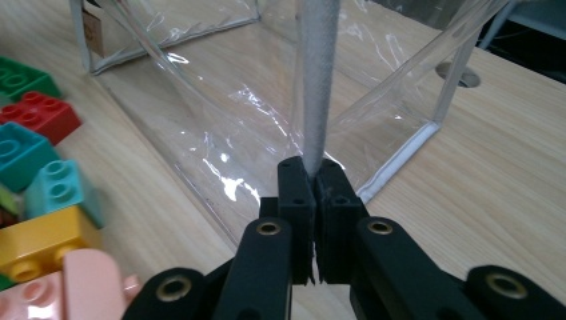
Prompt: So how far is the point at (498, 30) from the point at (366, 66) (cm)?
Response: approx 177.0 centimeters

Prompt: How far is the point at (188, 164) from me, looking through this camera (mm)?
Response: 203 millimeters.

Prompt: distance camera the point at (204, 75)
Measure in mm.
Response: 276 millimeters, roughly.

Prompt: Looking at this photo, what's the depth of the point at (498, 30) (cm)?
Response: I'd say 157.0 centimeters.

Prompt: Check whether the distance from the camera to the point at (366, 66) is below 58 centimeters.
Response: Yep.

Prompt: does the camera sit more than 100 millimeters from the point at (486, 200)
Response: Yep.

